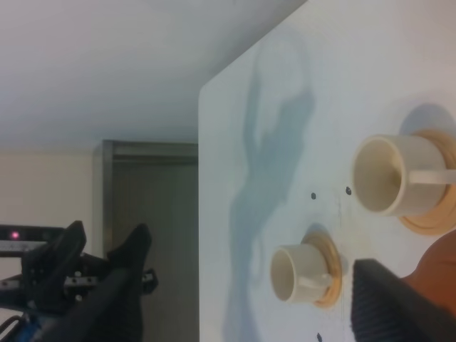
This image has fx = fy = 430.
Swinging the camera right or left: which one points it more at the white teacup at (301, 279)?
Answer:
right
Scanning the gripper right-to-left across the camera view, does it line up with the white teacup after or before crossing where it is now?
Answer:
before
